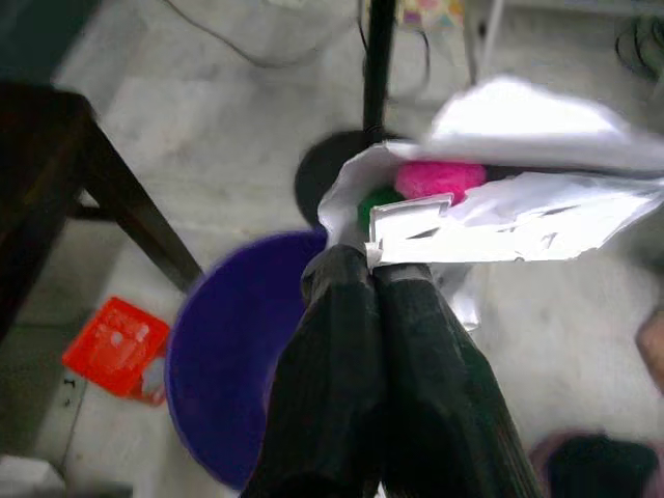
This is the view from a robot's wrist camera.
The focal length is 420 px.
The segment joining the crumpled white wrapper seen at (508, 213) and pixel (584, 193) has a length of 1.6 cm.
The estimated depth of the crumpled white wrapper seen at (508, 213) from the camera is 8.8 cm.
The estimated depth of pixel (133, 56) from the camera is 98.5 cm.
